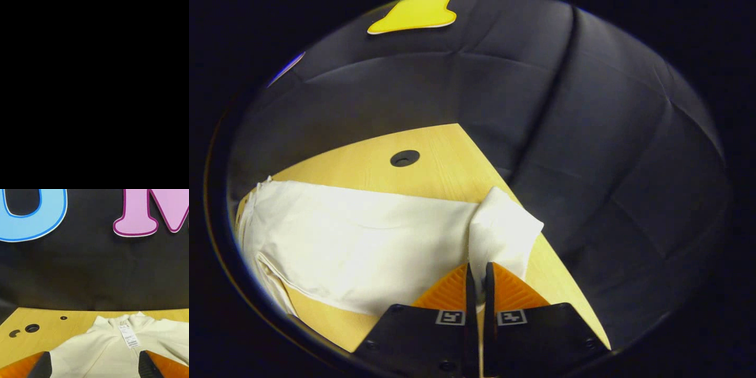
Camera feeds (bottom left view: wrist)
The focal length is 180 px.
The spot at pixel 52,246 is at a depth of 0.479 metres.
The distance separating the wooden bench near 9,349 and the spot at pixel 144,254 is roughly 0.518 metres.
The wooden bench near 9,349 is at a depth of 0.452 metres.
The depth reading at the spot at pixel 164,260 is 0.476 metres.
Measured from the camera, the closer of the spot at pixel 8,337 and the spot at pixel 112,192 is the spot at pixel 112,192.
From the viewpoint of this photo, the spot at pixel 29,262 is 0.522 metres away.
